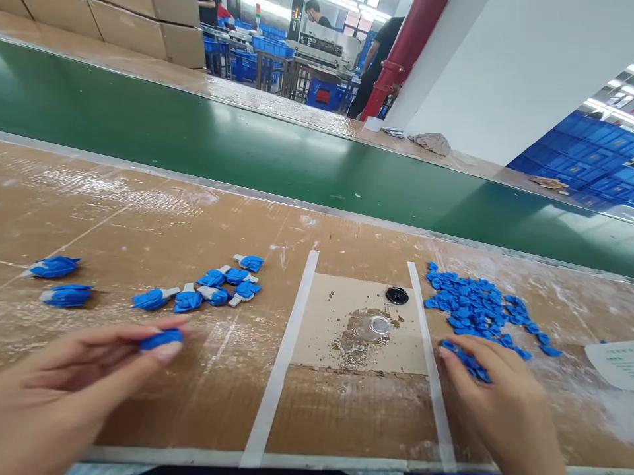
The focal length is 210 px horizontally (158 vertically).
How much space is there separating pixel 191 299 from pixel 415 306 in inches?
11.47

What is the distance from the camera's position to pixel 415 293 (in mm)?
318

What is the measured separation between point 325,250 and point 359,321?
148 millimetres

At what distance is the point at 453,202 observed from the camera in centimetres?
137.1

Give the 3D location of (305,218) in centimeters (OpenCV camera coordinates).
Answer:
(-1.9, -4.6, 39.4)

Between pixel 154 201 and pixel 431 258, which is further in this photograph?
pixel 431 258

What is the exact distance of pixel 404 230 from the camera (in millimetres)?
446

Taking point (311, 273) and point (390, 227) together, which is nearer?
point (311, 273)

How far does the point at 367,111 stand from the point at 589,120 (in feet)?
4.637

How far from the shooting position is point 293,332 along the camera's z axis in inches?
9.43

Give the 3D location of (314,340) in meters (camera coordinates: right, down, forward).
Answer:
(-0.001, 0.157, 0.238)

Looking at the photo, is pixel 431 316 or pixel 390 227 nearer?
pixel 431 316

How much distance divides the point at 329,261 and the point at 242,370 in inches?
7.77

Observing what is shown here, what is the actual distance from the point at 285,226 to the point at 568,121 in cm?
218.9

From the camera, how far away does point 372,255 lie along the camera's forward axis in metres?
0.361

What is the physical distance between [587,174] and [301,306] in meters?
2.373

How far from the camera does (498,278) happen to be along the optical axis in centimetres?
38.9

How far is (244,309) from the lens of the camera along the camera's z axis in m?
0.254

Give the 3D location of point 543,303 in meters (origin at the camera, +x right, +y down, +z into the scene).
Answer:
(0.439, 0.168, 0.367)

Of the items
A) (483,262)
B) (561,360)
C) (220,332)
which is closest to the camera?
(220,332)

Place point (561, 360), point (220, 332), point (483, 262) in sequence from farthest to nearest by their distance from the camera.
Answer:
point (483, 262) → point (561, 360) → point (220, 332)

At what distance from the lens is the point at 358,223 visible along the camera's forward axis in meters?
0.419

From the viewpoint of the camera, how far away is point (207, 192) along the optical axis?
0.394 meters
